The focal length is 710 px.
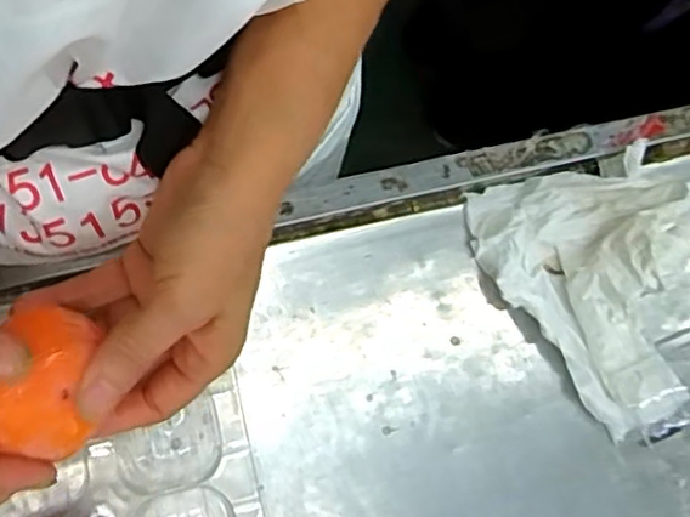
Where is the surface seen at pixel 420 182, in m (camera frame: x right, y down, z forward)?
(0.041, -0.047, 0.426)

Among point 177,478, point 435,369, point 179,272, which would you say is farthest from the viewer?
point 435,369

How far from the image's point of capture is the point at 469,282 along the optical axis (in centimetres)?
45.2

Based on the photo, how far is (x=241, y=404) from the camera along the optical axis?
16.16 inches

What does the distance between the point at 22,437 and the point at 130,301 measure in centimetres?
7.8

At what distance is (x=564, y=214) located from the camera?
0.45 metres

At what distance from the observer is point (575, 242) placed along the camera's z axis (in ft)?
1.48

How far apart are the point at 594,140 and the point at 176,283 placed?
0.30m

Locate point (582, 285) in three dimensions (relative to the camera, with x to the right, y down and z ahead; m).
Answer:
(0.130, 0.011, 0.440)

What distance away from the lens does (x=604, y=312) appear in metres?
0.44

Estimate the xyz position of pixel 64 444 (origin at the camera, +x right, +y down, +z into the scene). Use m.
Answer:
(-0.106, 0.068, 0.268)

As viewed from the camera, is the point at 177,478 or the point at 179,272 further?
the point at 177,478

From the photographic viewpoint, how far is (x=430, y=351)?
43.9 centimetres

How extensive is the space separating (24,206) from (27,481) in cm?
11.3

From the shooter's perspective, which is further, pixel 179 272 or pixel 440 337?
pixel 440 337

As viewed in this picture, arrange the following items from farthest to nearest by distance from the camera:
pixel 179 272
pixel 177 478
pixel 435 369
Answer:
pixel 435 369 > pixel 177 478 > pixel 179 272

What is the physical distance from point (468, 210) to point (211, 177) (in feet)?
0.71

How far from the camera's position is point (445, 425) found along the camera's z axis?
43.2cm

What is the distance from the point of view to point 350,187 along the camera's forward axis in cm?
41.8

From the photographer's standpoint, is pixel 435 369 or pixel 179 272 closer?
pixel 179 272

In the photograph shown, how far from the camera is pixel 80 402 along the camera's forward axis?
0.26 m

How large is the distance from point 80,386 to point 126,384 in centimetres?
1.7

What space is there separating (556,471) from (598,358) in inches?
2.63
